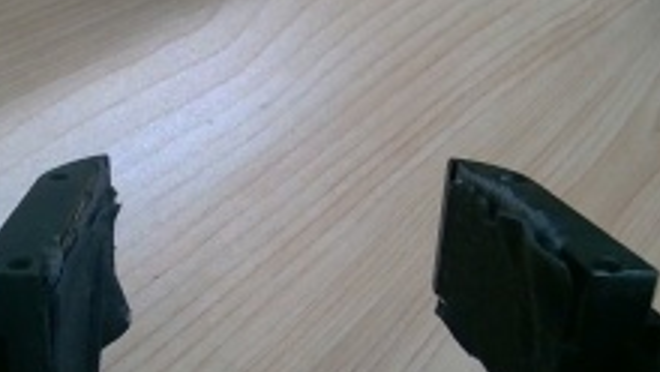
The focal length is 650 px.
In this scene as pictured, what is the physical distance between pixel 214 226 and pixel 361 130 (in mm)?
63

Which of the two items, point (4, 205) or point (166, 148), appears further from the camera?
point (166, 148)

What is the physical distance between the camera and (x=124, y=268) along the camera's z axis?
6.31 inches

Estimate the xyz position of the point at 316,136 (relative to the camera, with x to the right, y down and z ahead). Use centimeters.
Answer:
(-0.5, -1.5, 20.5)

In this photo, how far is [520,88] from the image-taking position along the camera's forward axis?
10.20 inches

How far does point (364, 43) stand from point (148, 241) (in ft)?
0.351

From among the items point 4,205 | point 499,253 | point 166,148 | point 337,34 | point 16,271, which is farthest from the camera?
point 337,34

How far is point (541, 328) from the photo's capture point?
0.081 meters

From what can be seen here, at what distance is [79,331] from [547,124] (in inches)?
8.47

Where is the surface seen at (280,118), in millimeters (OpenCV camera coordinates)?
(-16, -21, 201)

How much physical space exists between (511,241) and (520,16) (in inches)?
8.20

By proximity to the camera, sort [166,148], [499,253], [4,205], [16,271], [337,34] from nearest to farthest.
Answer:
[16,271] → [499,253] → [4,205] → [166,148] → [337,34]

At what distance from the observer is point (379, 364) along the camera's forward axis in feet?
0.613

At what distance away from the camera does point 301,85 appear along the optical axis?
210 millimetres

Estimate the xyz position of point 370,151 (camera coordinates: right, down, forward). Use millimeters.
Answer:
(12, -11, 213)

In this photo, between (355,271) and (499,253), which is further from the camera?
(355,271)

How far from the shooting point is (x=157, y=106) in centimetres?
18.2

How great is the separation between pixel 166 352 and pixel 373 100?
109mm

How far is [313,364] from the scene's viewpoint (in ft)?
0.580

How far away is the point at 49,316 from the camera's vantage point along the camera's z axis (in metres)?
0.068

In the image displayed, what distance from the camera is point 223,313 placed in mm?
169

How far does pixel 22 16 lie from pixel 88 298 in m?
0.122

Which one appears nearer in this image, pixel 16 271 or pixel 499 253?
pixel 16 271
